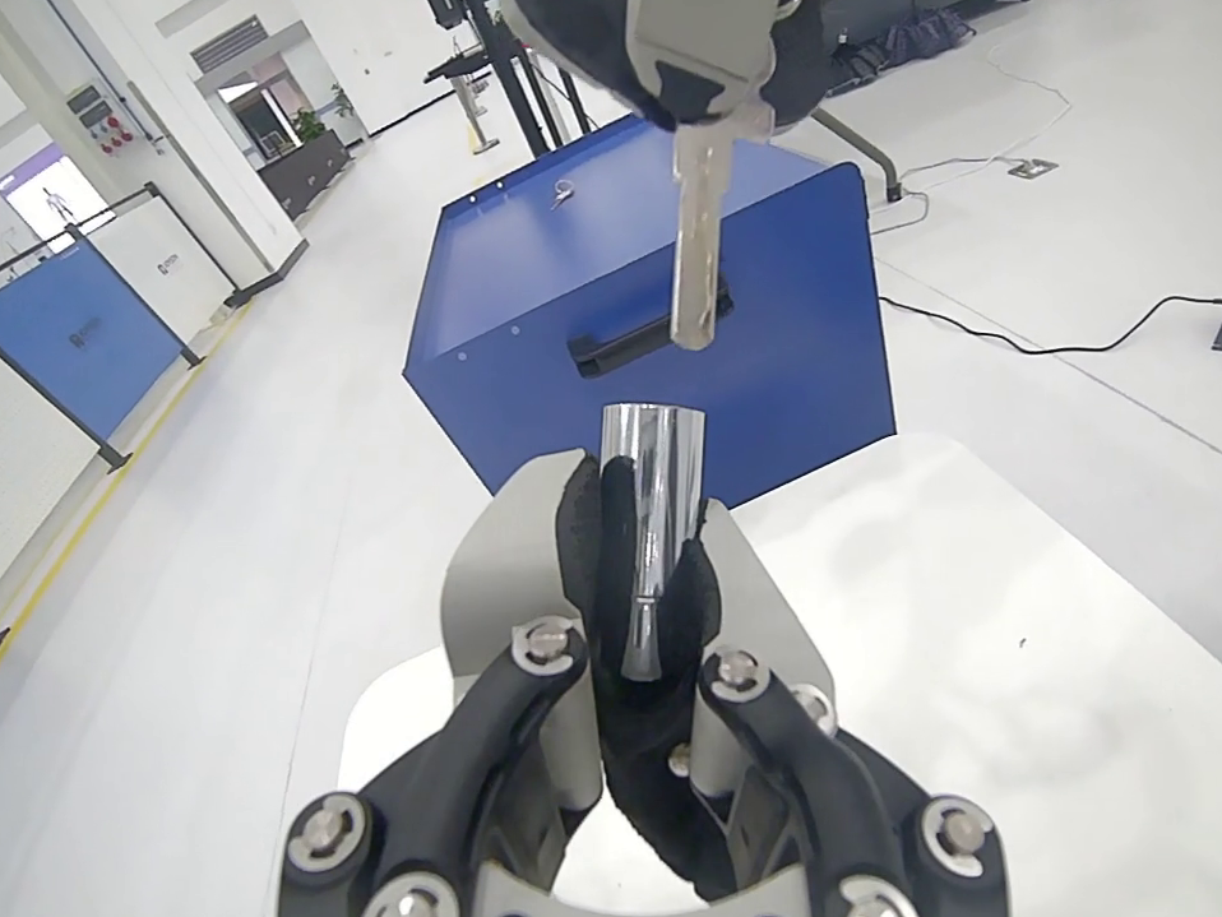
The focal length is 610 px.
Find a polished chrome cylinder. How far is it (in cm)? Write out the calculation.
Location: (649, 498)
Opposite edges: (642, 680), (655, 404)
Size in pixels = √((655 − 642)² + (680 − 404)²) = 276 px
True size ≈ 5.0 cm
Depth = focal length × true size ÷ size in pixels = 610 × 5.0 ÷ 276 = 11.1 cm
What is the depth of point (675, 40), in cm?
8.7
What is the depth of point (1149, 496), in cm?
109.8
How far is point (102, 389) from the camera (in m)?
3.638
